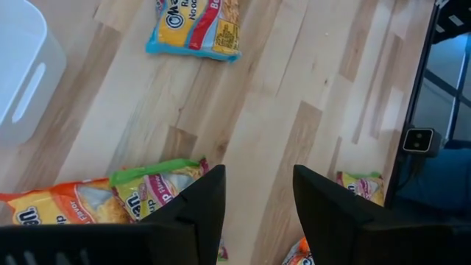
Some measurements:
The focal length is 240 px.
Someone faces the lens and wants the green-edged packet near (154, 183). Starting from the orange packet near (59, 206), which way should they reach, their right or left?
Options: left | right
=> left
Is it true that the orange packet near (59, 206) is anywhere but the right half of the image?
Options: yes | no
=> yes
